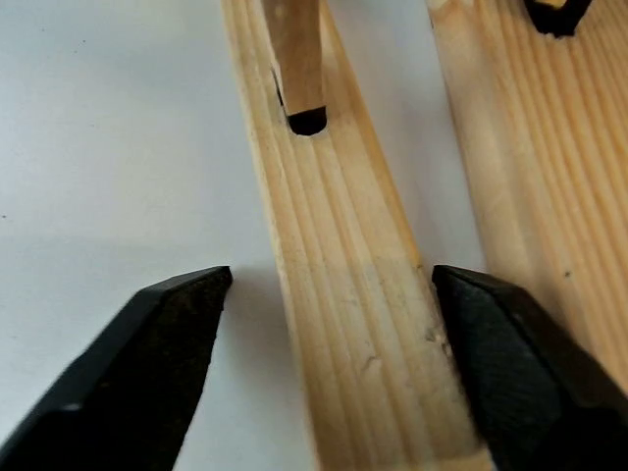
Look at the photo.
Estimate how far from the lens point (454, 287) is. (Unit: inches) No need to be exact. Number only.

3

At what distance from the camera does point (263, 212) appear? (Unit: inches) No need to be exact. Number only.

4

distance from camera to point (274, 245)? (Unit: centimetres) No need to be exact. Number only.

9

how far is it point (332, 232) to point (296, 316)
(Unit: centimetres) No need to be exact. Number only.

3

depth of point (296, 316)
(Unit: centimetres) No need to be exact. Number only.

8

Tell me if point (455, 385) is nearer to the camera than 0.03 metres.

Nope.

